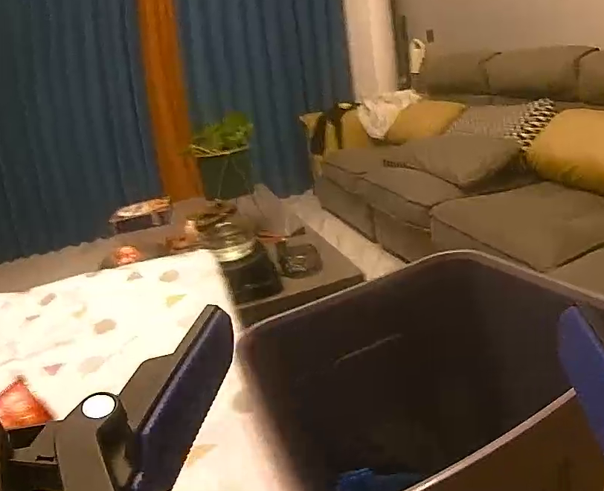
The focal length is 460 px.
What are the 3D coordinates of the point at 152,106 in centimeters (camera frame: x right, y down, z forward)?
(-111.1, -96.2, 310.6)

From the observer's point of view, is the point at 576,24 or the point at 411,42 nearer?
the point at 576,24

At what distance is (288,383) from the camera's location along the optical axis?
0.392m

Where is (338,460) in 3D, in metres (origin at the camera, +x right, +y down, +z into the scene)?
(0.027, 0.210, 0.414)

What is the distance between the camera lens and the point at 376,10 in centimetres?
301.8

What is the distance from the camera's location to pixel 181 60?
307.1 centimetres

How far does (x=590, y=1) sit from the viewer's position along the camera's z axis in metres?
1.574

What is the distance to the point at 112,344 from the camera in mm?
482

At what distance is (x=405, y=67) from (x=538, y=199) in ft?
7.324

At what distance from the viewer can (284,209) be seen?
5.836ft

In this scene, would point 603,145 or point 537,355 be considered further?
point 603,145

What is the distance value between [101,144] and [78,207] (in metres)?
0.490

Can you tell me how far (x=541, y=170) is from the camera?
1.577 meters

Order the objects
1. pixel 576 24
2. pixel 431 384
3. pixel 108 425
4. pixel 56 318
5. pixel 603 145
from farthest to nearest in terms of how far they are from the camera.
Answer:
pixel 576 24
pixel 603 145
pixel 56 318
pixel 431 384
pixel 108 425

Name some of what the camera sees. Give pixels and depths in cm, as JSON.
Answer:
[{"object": "dark bin", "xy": [449, 421], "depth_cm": 43.6}]

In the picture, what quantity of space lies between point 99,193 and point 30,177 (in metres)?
0.569

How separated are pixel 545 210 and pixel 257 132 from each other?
2.457 m

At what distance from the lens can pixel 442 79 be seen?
259.7 centimetres
